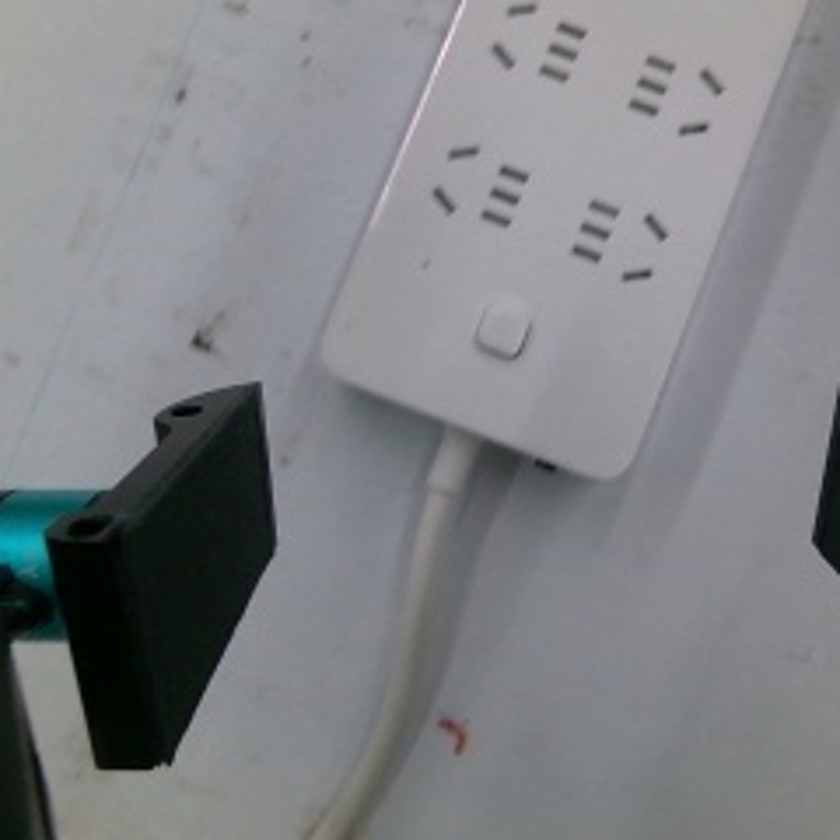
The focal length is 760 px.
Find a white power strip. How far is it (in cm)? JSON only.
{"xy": [519, 295], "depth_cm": 19.7}
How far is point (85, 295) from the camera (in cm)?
22.7
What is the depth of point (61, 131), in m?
0.23
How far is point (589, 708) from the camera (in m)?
0.22
